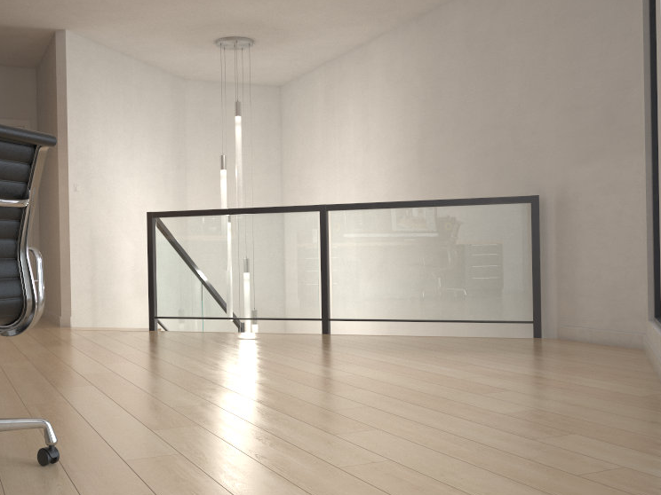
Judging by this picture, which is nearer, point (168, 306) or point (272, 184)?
point (168, 306)

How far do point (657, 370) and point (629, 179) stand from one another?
1.54 metres

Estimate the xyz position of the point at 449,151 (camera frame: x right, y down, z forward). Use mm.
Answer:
(986, -804, 6661)

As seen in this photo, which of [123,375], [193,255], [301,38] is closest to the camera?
[123,375]

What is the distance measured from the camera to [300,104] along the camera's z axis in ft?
30.3

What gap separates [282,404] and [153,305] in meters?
3.54

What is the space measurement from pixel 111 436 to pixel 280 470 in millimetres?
762

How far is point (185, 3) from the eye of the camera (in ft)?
21.1

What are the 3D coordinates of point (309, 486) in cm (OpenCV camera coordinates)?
(-6, 64, 210)

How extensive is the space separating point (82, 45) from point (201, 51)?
121cm

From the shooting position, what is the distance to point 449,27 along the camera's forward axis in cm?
663

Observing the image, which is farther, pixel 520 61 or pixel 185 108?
pixel 185 108

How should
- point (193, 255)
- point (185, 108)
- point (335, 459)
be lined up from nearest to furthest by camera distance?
1. point (335, 459)
2. point (193, 255)
3. point (185, 108)

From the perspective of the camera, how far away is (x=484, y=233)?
5.73 m

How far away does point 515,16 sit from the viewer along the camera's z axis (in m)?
5.92

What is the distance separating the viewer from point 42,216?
321 inches

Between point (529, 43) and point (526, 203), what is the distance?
3.86ft

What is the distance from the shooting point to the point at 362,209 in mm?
6009

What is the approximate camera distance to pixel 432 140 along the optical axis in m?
6.88

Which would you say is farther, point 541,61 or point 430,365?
point 541,61

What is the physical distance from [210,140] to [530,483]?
7696 millimetres

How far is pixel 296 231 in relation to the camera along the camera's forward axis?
6173 mm

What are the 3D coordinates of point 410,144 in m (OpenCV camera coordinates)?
(0.72, -0.93, 7.17)
